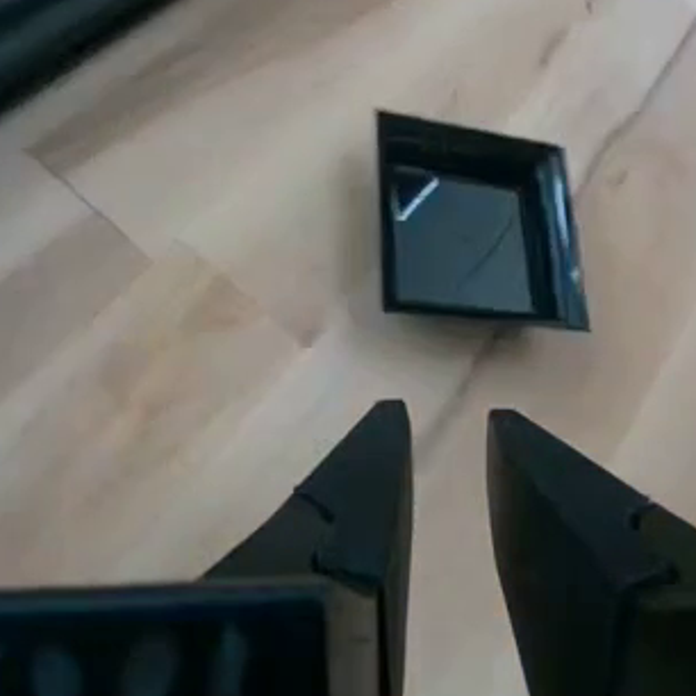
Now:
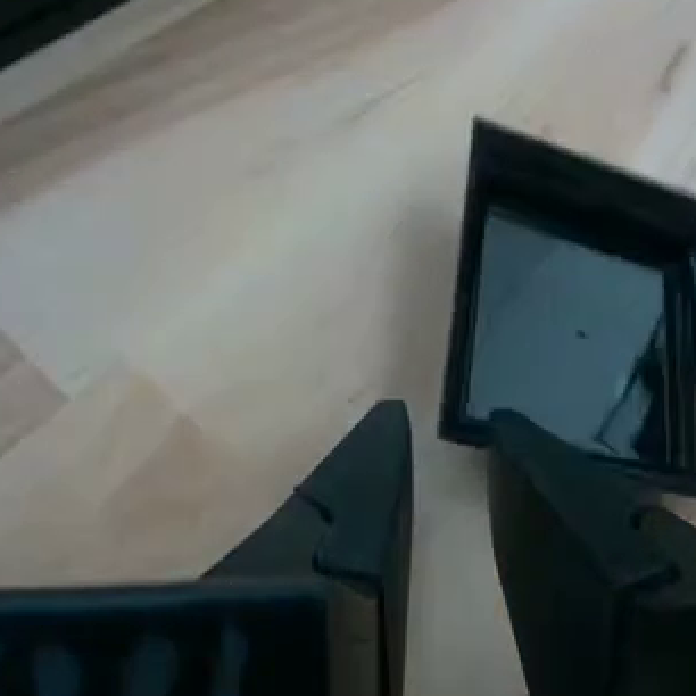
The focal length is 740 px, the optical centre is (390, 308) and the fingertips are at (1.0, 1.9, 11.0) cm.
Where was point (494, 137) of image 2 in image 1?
[392, 118]
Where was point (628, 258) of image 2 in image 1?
[492, 184]
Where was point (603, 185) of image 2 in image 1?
[472, 141]
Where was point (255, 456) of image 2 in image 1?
[262, 300]
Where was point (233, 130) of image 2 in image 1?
[244, 97]
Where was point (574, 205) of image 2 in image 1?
[453, 154]
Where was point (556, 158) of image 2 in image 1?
[435, 128]
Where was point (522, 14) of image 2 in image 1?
[441, 11]
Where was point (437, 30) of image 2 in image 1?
[380, 24]
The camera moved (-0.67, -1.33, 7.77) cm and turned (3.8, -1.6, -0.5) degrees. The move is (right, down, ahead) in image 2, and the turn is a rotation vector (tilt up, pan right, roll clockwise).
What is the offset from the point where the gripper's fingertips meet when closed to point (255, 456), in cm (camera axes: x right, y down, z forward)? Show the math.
Match in image 1: (262, 300)
Lens distortion: small
With the camera's turn undone = (262, 300) rotated by (-3.8, 1.6, 0.5) degrees = (283, 348)
Shift in y = 348 - 456 = -108 px
Pixels from centre = 348 - 308 = 40 px
Depth = (focal length · move down - pixels from centre · move ahead) / shift = (740 · (-1.33) - 40 · 7.77) / (-108) = (-984.2 - 310.8) / (-108) = -1295 / (-108) = 12.0 cm
Right of the camera = (x - centre x) · depth / focal length = (255 - 390) · 12.0 / 740 = -2.2 cm
Down from the camera = (y - centre y) · depth / focal length = (456 - 308) · 12.0 / 740 = 2.4 cm
Offset = (right, down, depth) - fingertips = (-2.2, 2.4, 12.0) - (1.0, 1.9, 11.0) = (-3.2, 0.5, 1.0) cm
Between the fingers? maybe
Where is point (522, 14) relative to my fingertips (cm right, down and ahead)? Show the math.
Match in image 1: (441, 11)
Lens distortion: small
With the camera's turn undone = (441, 11) rotated by (-3.8, 1.6, 0.5) degrees = (463, 67)
Shift in x = 463 - 522 = -59 px
Pixels from centre = 463 - 390 = 73 px
Depth = (focal length · move right - pixels from centre · move ahead) / shift = (740 · (-0.67) - 73 · 7.77) / (-59) = (-495.8 - 567.21) / (-59) = -1063.01 / (-59) = 18.0 cm
Right of the camera = (x - centre x) · depth / focal length = (522 - 390) · 18.0 / 740 = 3.2 cm
Down from the camera = (y - centre y) · depth / focal length = (14 - 308) · 18.0 / 740 = -7.2 cm
Offset = (right, down, depth) - fingertips = (3.2, -7.2, 18.0) - (1.0, 1.9, 11.0) = (2.2, -9.1, 7.0) cm
Between the fingers? no
